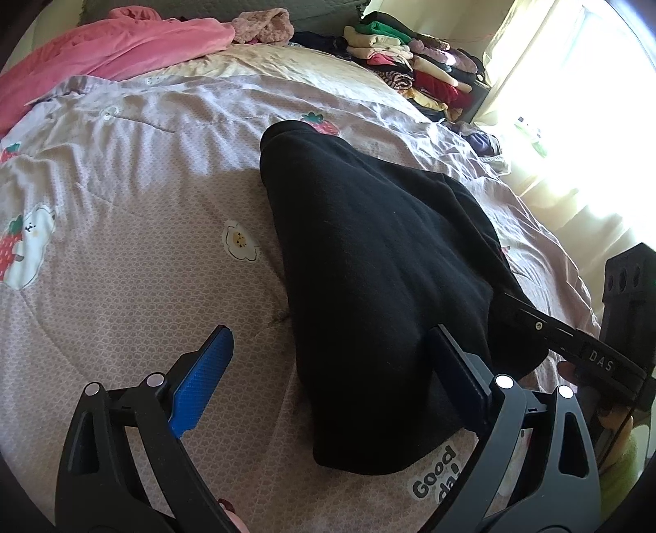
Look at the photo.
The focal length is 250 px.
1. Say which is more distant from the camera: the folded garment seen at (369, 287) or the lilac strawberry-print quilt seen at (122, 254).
the lilac strawberry-print quilt
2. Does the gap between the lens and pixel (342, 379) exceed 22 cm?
no
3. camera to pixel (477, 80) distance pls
~128.8 cm
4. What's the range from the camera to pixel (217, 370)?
~9.3 cm
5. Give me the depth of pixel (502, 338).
~13.1 cm
